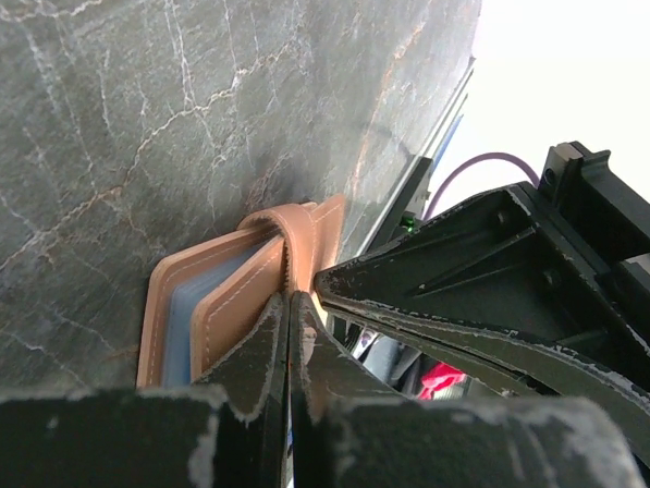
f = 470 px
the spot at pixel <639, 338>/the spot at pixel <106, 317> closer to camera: spot at pixel <106, 317>
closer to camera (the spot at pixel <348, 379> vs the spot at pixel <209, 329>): spot at pixel <348, 379>
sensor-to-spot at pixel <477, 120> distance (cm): 61.5
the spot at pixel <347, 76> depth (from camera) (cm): 20.2
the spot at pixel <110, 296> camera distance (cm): 10.6
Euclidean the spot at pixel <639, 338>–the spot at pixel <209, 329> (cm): 11.5
